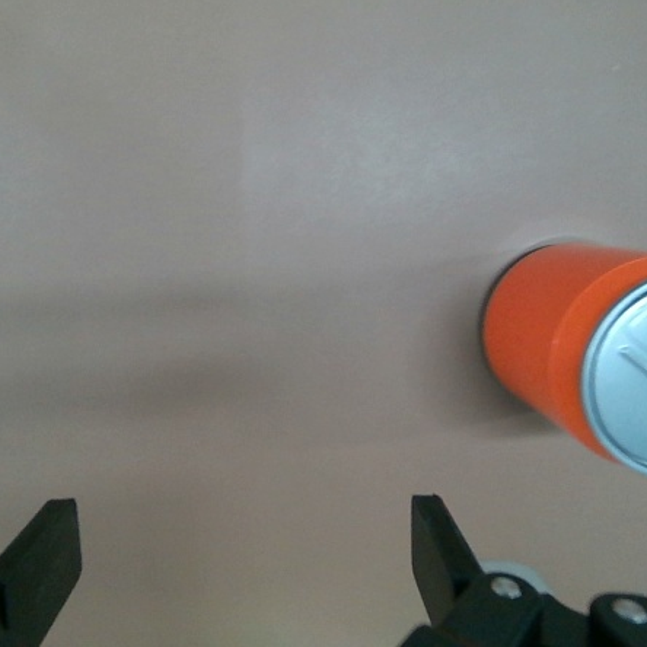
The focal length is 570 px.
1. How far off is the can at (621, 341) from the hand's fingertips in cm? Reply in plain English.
The Euclidean distance from the gripper fingertips to the can at (621, 341) is 36.2 cm.
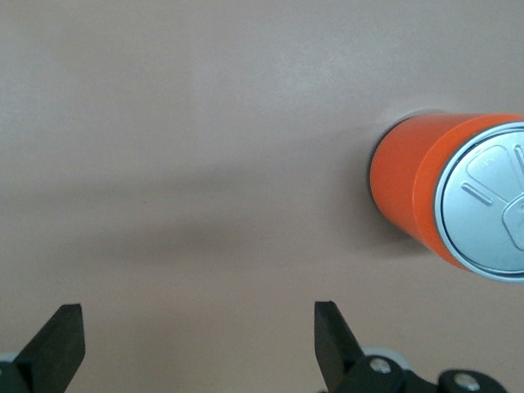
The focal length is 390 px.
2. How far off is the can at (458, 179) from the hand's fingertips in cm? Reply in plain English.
The Euclidean distance from the gripper fingertips to the can at (458, 179) is 33.4 cm.
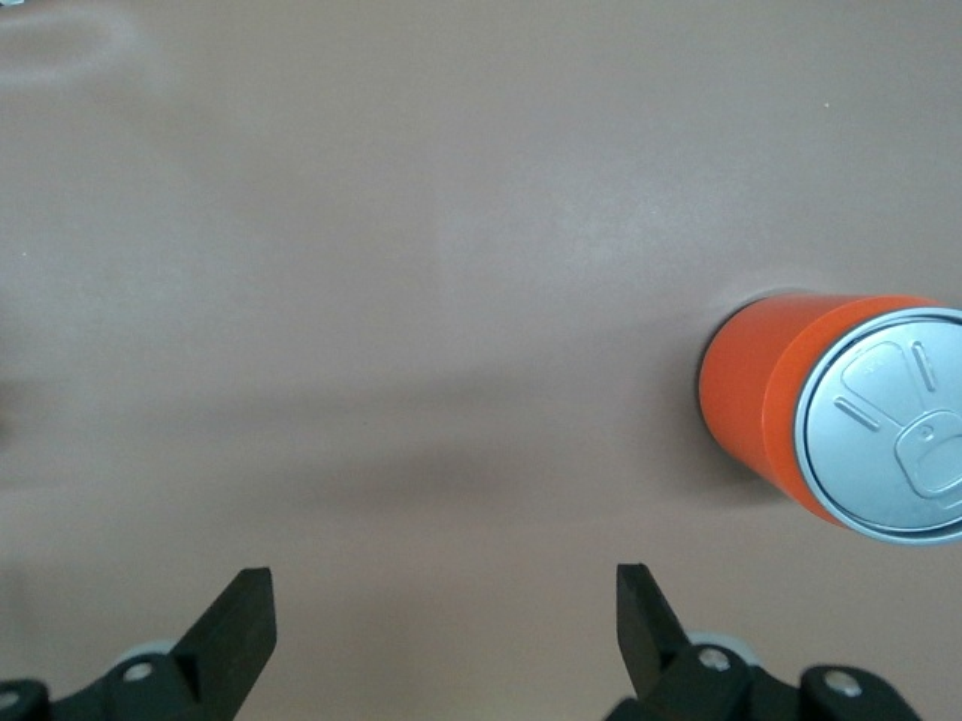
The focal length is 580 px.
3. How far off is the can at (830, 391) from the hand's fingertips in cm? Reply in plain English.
The Euclidean distance from the gripper fingertips to the can at (830, 391) is 33.5 cm.
